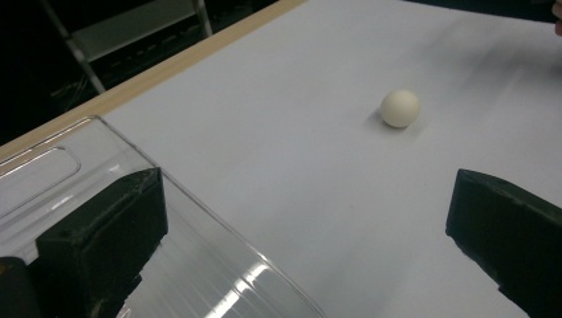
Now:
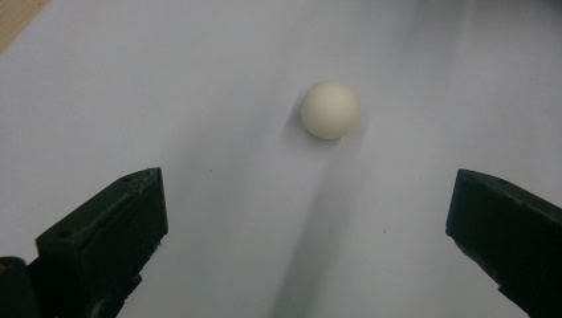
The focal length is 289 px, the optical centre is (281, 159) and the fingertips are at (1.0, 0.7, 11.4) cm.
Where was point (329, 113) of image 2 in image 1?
[399, 106]
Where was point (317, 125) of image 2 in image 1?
[390, 114]
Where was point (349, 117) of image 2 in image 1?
[413, 110]
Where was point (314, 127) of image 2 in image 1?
[388, 116]
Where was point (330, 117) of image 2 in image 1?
[400, 107]
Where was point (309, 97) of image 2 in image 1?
[387, 98]
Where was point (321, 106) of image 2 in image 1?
[394, 101]
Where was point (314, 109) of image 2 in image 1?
[389, 104]
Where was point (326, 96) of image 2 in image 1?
[398, 95]
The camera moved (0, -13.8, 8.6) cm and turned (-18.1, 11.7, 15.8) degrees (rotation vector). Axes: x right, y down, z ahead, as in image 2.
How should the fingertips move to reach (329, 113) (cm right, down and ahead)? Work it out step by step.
Same point in image 1: (399, 106)
Lens distortion: small
Without the rotation = (399, 106) rotated by (18.1, -11.7, -15.8) degrees = (313, -16)
Shift in y = -16 − 113 = -129 px
Pixels from centre = -16 − 159 = -175 px
Depth = (focal length × move down − pixels from centre × move ahead) ÷ shift = (289 × (-13.8) − (-175) × 8.6) ÷ (-129) = (-3988.2 − (-1505)) ÷ (-129) = -2483.2 ÷ (-129) = 19.2 cm
Right of the camera = (x − centre x) × depth ÷ focal length = (329 − 281) × 19.2 ÷ 289 = 3.2 cm
Down from the camera = (y − centre y) × depth ÷ focal length = (113 − 159) × 19.2 ÷ 289 = -3.1 cm
From the fingertips = (right, down, depth) − fingertips = (3.2, -3.1, 19.2) − (1.0, 0.7, 11.4) = (2.2, -3.8, 7.8) cm
Would the fingertips close on that exact spot? no
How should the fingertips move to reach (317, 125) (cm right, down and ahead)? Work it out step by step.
Same point in image 1: (390, 114)
Lens distortion: small
Without the rotation = (390, 114) rotated by (18.1, -11.7, -15.8) degrees = (305, -5)
Shift in y = -5 − 125 = -130 px
Pixels from centre = -5 − 159 = -164 px
Depth = (focal length × move down − pixels from centre × move ahead) ÷ shift = (289 × (-13.8) − (-164) × 8.6) ÷ (-130) = (-3988.2 − (-1410.4)) ÷ (-130) = -2577.8 ÷ (-130) = 19.8 cm
Right of the camera = (x − centre x) × depth ÷ focal length = (317 − 281) × 19.8 ÷ 289 = 2.5 cm
Down from the camera = (y − centre y) × depth ÷ focal length = (125 − 159) × 19.8 ÷ 289 = -2.3 cm
From the fingertips = (right, down, depth) − fingertips = (2.5, -2.3, 19.8) − (1.0, 0.7, 11.4) = (1.5, -3.0, 8.4) cm
Would the fingertips close on that exact spot? no
